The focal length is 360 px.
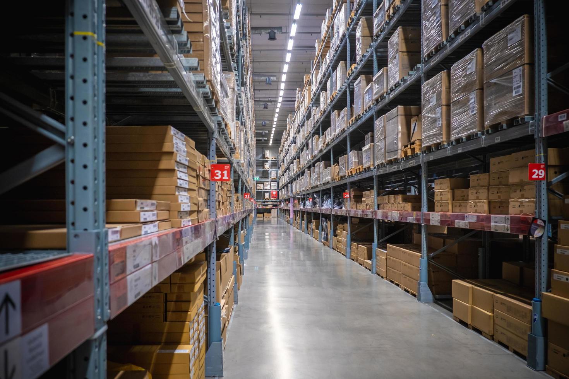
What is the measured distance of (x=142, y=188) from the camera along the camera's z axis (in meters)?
2.00

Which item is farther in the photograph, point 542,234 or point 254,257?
point 254,257

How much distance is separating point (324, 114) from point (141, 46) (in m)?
9.49

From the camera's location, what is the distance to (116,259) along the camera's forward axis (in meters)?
1.10

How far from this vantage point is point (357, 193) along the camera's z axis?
9.13m

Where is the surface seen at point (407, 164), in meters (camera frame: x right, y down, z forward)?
(1.97, -0.39, 5.76)

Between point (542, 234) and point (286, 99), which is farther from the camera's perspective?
point (286, 99)

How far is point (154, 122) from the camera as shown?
3377 millimetres

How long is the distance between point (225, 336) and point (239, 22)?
5623mm

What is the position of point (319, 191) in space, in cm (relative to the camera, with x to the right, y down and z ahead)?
(138, 7, 1412)

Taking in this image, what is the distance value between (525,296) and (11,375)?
4336 millimetres

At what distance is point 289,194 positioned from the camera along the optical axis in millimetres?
22500

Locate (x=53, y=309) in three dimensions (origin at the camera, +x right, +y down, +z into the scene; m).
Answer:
(-0.51, 0.27, 0.80)

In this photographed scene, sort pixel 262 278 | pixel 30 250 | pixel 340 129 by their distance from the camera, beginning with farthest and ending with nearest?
pixel 340 129, pixel 262 278, pixel 30 250

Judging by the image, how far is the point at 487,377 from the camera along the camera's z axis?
2986 mm

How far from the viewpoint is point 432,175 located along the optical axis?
10.8 metres

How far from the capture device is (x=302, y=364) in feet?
10.6

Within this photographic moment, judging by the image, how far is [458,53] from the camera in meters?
4.88

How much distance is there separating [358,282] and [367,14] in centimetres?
594

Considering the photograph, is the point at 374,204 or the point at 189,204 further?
the point at 374,204

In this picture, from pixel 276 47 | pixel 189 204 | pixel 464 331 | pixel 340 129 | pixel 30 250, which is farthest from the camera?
pixel 276 47

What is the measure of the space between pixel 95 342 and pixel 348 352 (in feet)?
9.81

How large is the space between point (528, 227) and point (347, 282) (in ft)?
12.4
